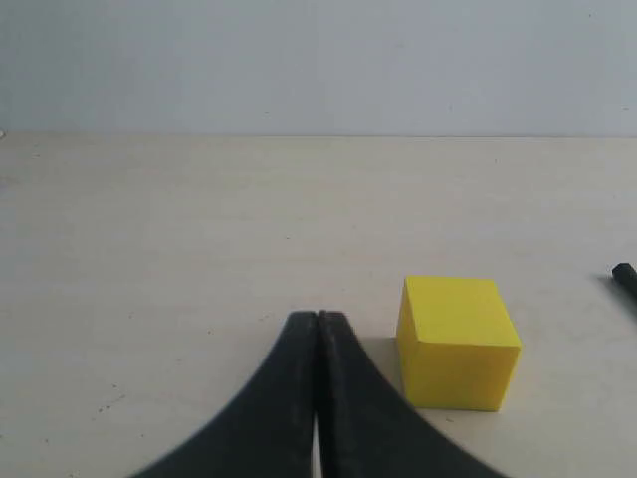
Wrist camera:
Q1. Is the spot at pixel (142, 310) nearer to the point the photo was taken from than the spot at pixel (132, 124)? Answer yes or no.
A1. Yes.

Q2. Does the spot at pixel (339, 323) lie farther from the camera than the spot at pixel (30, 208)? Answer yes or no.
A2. No.

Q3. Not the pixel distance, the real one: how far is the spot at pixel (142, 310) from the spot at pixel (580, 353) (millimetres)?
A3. The actual distance between the spot at pixel (142, 310) and the spot at pixel (580, 353) is close to 326 mm.

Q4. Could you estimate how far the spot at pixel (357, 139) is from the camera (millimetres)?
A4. The spot at pixel (357, 139) lies at roughly 668 mm from the camera.

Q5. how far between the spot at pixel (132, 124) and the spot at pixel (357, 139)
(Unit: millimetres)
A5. distance from the spot at pixel (132, 124) to the spot at pixel (357, 139) is roughly 305 mm

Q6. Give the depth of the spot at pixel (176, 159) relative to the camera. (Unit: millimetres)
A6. The spot at pixel (176, 159) lies at roughly 612 mm from the camera.

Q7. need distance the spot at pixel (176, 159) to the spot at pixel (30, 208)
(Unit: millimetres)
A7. distance from the spot at pixel (176, 159) to the spot at pixel (30, 208) is roughly 169 mm

